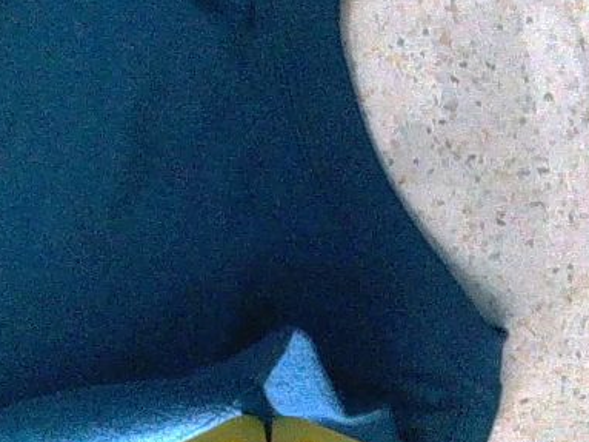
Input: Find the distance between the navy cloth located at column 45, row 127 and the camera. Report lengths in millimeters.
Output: 251
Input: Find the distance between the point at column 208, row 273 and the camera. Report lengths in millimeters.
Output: 250
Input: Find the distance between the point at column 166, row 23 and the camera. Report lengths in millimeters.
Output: 224
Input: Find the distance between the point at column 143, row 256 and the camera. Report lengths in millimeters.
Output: 256
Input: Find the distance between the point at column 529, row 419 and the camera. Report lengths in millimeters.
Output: 233
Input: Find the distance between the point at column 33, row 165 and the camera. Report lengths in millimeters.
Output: 258
